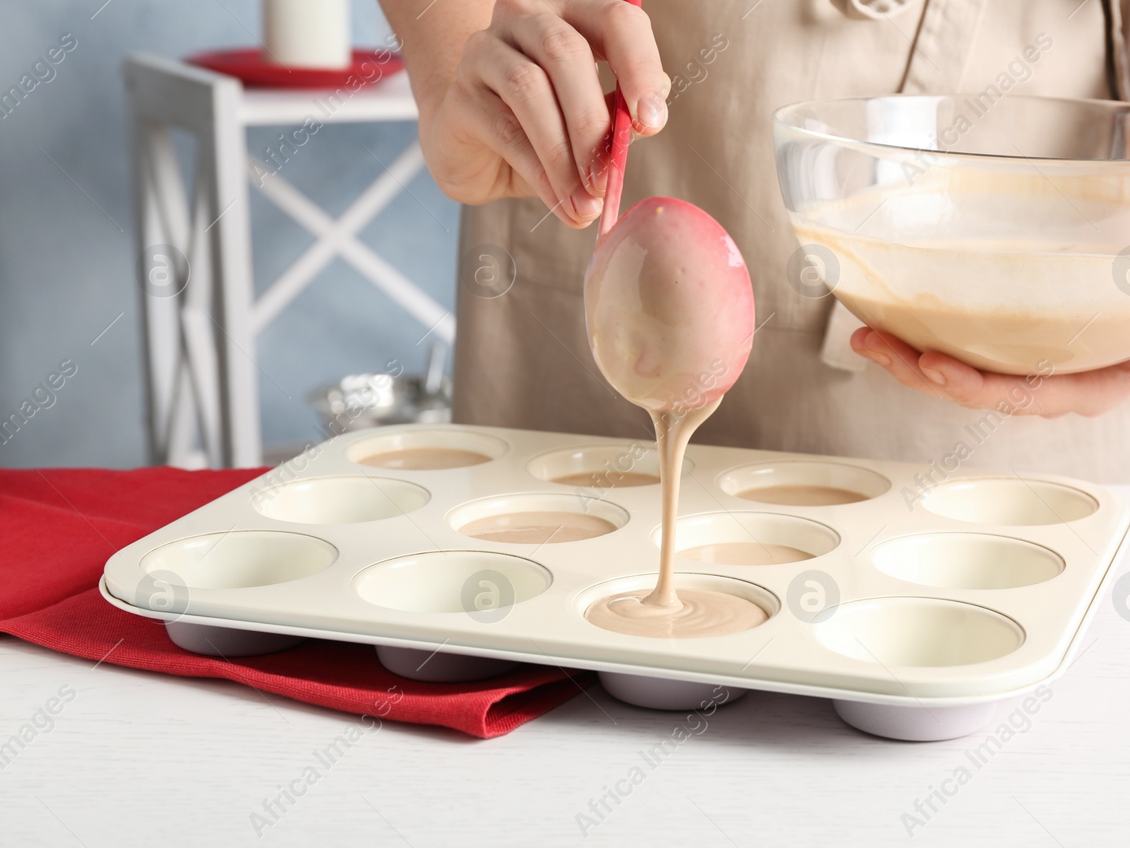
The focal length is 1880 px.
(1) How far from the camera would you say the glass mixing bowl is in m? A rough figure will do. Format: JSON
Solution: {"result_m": 0.77}
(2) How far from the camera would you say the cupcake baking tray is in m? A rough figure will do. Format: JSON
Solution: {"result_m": 0.72}
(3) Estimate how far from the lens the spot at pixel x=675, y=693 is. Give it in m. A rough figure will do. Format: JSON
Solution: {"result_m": 0.64}
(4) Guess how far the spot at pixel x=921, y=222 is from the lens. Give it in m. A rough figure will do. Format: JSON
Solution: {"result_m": 0.78}
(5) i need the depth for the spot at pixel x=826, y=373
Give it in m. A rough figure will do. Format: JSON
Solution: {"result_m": 0.88}
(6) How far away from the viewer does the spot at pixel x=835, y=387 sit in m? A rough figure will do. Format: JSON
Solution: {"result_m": 0.88}
